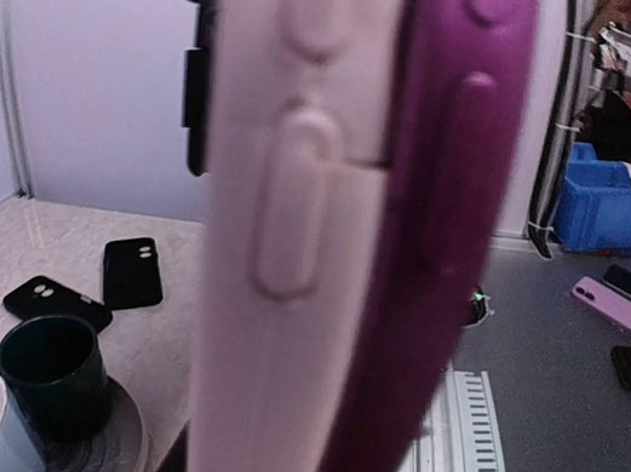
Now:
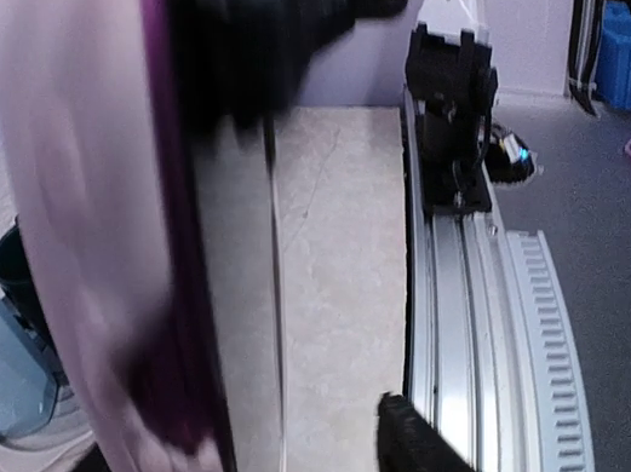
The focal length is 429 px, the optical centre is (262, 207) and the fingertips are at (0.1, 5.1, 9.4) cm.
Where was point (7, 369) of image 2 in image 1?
[18, 463]
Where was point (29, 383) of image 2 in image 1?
out of view
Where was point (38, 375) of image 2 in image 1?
[40, 468]
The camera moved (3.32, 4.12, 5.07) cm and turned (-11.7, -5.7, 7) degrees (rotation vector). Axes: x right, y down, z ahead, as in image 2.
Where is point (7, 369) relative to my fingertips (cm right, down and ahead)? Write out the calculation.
In image 1: (18, 463)
Lens distortion: large, but it mostly cancels out here
Corrected for the turn = (18, 463) rotated by (11.7, 5.7, -7) degrees = (114, 369)
Disparity in x = 114 - 7 = 107 px
Pixels from centre = 114 - 262 = -148 px
Depth = (focal length * move right - pixels from centre * move ahead) / disparity = (429 * 3.32 - (-148) * 5.07) / 107 = (1424.28 - (-750.36)) / 107 = 2174.64 / 107 = 20.3 cm
Right of the camera ~ -14.6 cm
Down from the camera ~ 9.3 cm
Offset = (right, down, depth) - fingertips = (-14.6, 9.3, 20.3) - (0.1, 5.1, 9.4) = (-14.7, 4.2, 10.9) cm
Between the fingers? no
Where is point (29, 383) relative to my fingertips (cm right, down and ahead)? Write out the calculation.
In image 1: out of view, so can't triangulate
Estimated depth ~ 23.3 cm
Right of the camera ~ -15.1 cm
Down from the camera ~ 11.4 cm
Offset = (right, down, depth) - fingertips = (-15.1, 11.4, 23.3) - (0.1, 5.1, 9.4) = (-15.2, 6.3, 13.9) cm
Between the fingers? no
